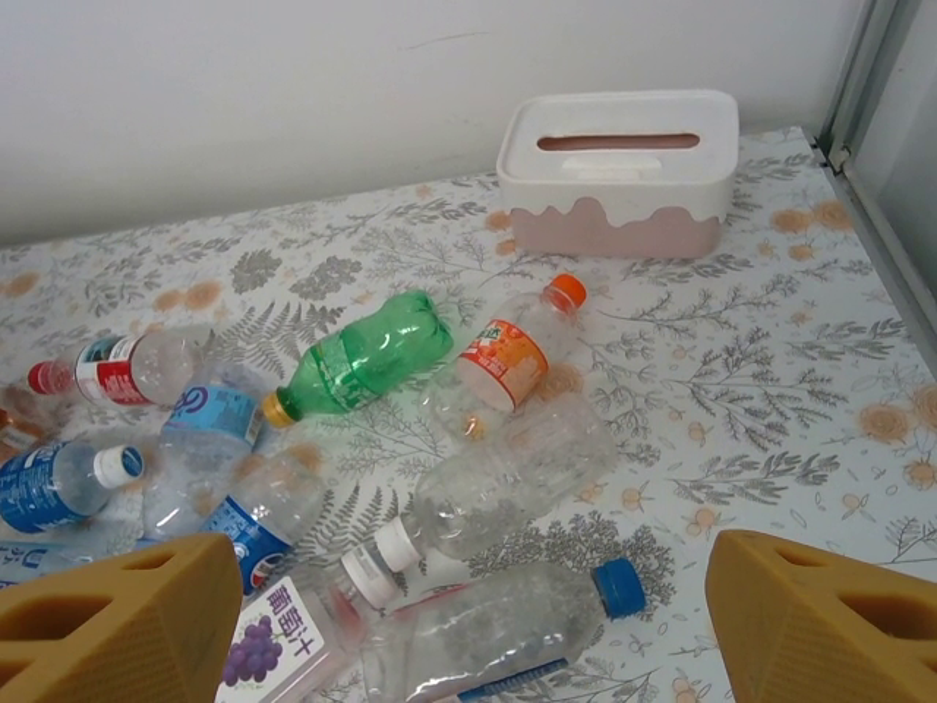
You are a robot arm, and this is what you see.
- If a scanner read the photo column by column starting from the right, which would it reach first: the green bottle located at (359,362) or the blue cap located at (617,577)?
= the blue cap
- To push the blue cap located at (617,577) off the farther of the photo's left and right edges, which side of it do I poke, right or left?
= right
- Which one would be too big for the other's tight-fitting case, the blue cap located at (617,577) or the green bottle located at (359,362)?
= the green bottle
